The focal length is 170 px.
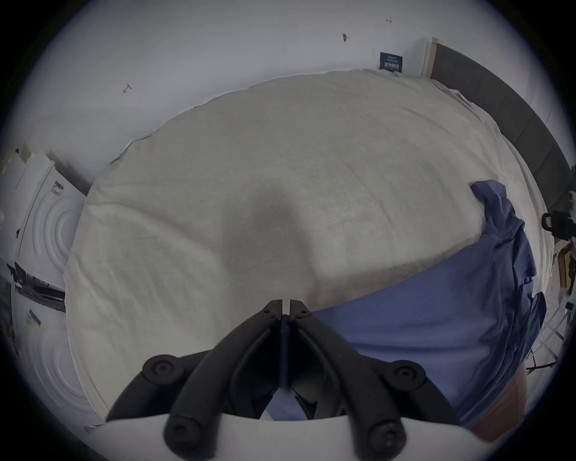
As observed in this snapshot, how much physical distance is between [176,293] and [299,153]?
0.931 feet

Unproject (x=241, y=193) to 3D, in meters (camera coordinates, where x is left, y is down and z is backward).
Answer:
(0.070, -0.056, -0.241)

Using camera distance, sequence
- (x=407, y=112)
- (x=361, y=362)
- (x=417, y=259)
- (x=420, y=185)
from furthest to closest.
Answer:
(x=407, y=112) > (x=420, y=185) > (x=417, y=259) > (x=361, y=362)

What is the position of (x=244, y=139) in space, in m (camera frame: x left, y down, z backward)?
(0.089, -0.185, -0.303)

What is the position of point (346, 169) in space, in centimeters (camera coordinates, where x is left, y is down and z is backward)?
(-8.9, -9.4, -23.8)

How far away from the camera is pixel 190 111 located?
46.3cm

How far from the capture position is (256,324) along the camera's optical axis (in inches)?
3.14

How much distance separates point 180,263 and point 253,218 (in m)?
0.12

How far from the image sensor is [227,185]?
252 millimetres

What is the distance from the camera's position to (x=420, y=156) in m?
0.24

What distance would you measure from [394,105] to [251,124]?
0.39 m

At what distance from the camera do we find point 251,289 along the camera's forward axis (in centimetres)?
18.4

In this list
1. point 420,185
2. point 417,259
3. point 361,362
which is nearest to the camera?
point 361,362

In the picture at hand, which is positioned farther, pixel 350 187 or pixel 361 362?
pixel 350 187

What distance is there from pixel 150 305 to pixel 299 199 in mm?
274

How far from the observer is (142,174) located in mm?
326

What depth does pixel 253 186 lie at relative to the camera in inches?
9.62

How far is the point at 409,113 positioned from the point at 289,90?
34.7cm

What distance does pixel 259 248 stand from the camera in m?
0.20

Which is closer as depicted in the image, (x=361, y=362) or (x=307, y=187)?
(x=361, y=362)

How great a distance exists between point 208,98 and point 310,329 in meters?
0.80

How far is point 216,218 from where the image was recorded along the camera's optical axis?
229mm

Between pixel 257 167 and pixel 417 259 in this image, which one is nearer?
pixel 417 259
